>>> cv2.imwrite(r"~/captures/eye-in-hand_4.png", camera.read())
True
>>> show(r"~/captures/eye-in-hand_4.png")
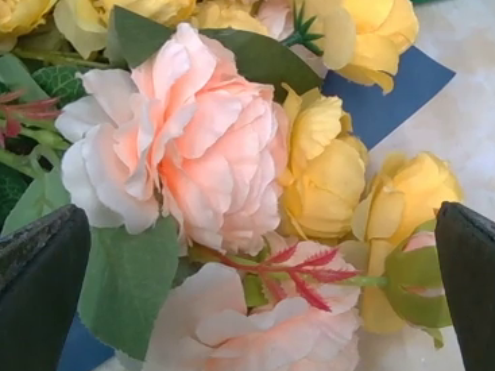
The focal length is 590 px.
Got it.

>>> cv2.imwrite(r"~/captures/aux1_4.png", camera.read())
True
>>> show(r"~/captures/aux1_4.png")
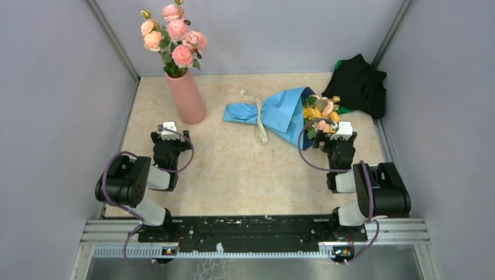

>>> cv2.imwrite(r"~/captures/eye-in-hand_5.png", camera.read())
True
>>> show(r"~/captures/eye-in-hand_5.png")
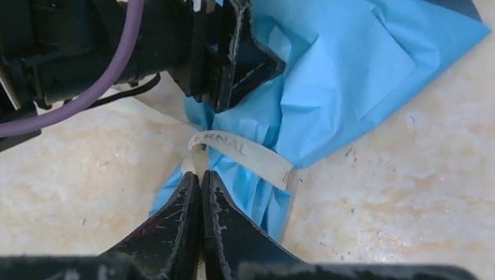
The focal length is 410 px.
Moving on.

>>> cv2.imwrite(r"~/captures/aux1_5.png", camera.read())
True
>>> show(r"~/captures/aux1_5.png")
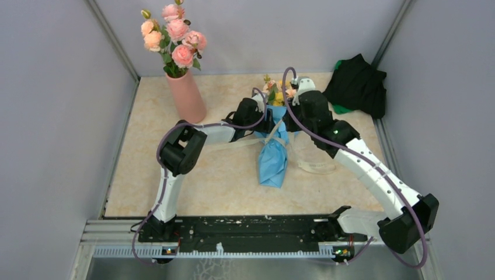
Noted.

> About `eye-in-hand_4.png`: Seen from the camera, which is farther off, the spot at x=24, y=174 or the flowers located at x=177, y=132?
It would be the spot at x=24, y=174.
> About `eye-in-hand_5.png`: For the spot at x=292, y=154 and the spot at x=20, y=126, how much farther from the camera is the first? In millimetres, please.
145 mm farther.
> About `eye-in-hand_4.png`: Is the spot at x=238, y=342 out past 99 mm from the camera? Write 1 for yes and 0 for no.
1
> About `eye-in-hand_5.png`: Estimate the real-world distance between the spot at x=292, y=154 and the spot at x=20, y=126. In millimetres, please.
approx 214 mm
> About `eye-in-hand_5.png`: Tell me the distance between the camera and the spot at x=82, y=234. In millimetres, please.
It's 403 mm away.
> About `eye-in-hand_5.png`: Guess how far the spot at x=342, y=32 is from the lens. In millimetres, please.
Close to 343 mm.
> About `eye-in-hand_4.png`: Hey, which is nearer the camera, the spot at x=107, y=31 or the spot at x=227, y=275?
The spot at x=227, y=275 is closest.
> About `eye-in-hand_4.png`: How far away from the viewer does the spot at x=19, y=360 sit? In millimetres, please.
The camera is 113 mm from the spot at x=19, y=360.
